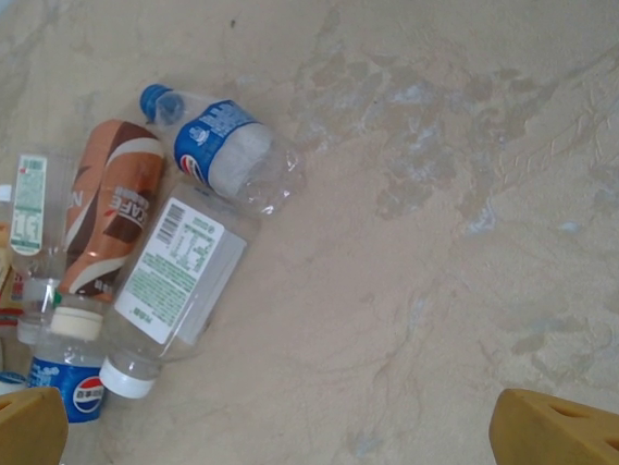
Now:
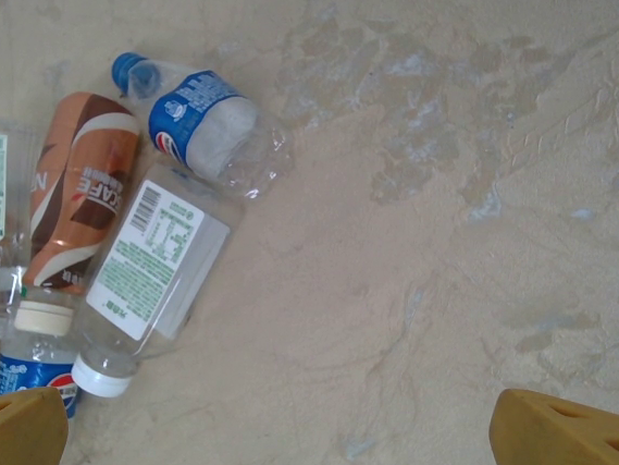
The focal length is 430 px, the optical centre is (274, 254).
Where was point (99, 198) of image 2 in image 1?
[129, 214]
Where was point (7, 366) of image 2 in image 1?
[41, 368]
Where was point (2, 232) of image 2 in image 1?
[39, 245]
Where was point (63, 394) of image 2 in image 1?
[89, 396]
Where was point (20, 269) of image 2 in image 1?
[51, 281]
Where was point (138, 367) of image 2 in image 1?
[161, 370]
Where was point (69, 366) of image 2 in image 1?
[97, 369]
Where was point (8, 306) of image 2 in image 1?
[41, 314]
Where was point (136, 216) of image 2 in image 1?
[162, 230]
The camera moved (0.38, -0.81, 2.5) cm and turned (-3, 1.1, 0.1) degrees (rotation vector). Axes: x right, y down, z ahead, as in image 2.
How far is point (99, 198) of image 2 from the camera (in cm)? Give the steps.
Same point in image 1: (129, 214)
Lens distortion: small
With the camera's turn undone = (129, 214) rotated by (3, -1.1, -0.1) degrees = (119, 191)
Parallax in x = 119 - 99 = 20 px
Pixels from centre = 119 - 274 = -155 px
Depth = (focal length · move right - pixels from centre · move ahead) / parallax = (430 · 0.38 - (-155) · 2.5) / 20 = (163.4 - (-387.5)) / 20 = 550.9 / 20 = 27.5 cm
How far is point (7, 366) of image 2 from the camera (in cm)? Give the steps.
Same point in image 1: (41, 368)
Lens distortion: small
With the camera's turn undone = (41, 368) rotated by (3, -1.1, -0.1) degrees = (33, 346)
Parallax in x = 33 - 7 = 26 px
Pixels from centre = 33 - 274 = -241 px
Depth = (focal length · move right - pixels from centre · move ahead) / parallax = (430 · 0.38 - (-241) · 2.5) / 26 = (163.4 - (-602.5)) / 26 = 765.9 / 26 = 29.5 cm
